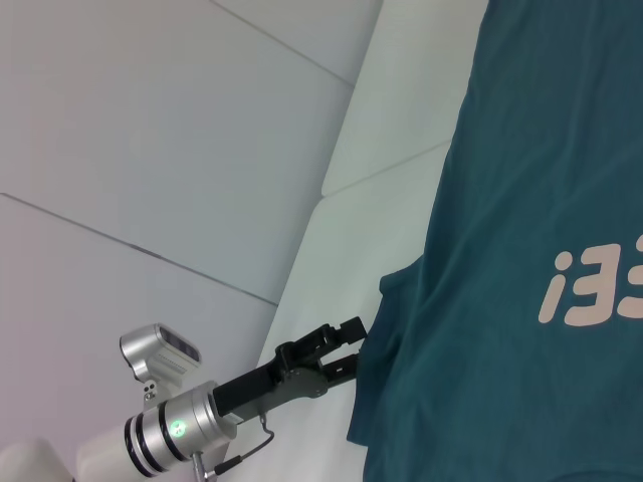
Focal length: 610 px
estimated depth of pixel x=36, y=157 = 0.786 meters
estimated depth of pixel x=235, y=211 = 0.886 meters
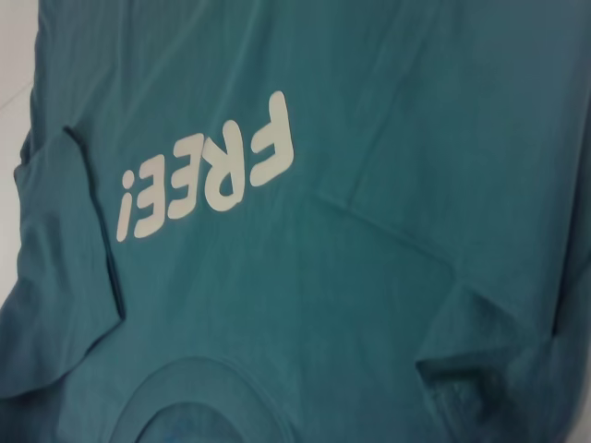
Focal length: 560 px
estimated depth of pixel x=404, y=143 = 0.244 meters
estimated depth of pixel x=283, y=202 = 0.290 meters
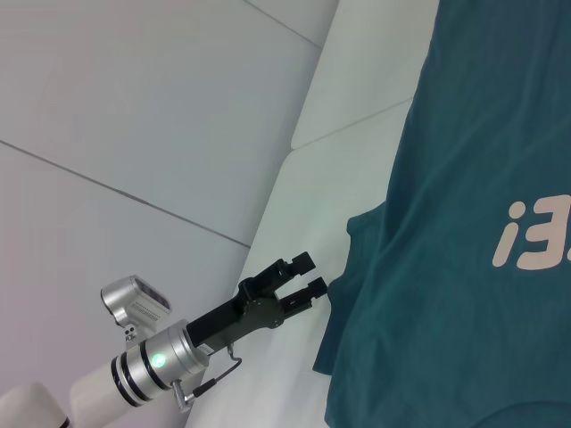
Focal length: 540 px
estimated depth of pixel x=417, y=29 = 0.658 meters
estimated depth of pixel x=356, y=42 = 0.816 meters
